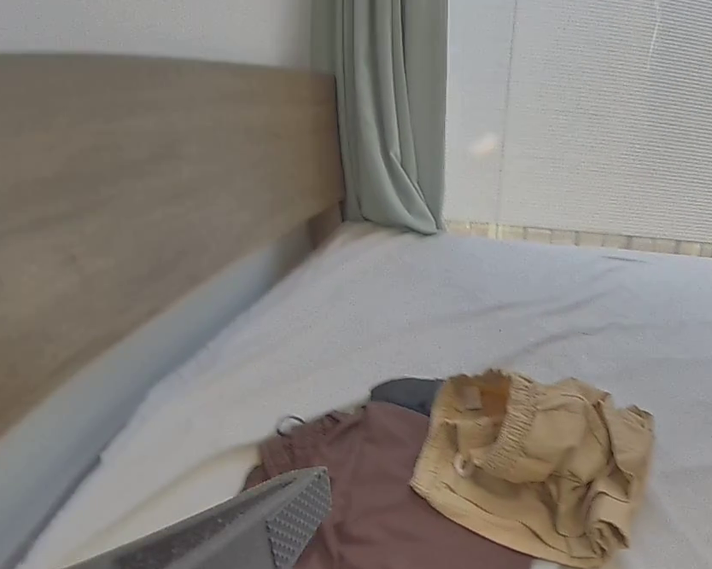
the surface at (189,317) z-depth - 34 in.
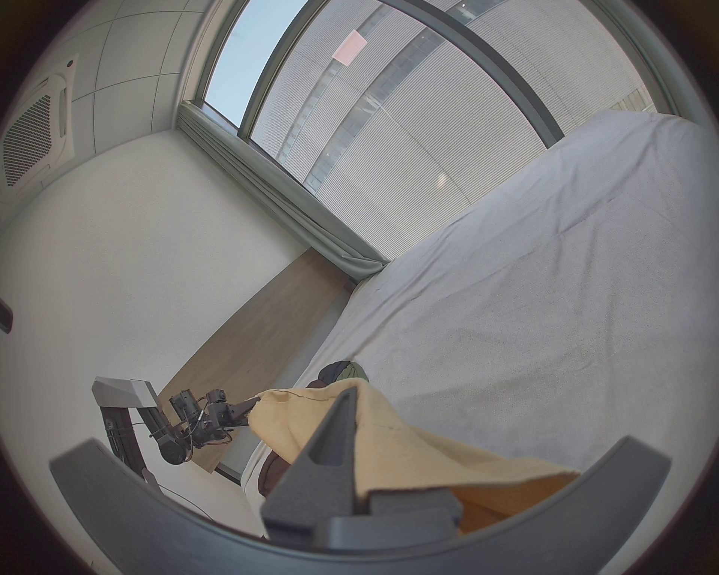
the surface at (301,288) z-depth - 50 in.
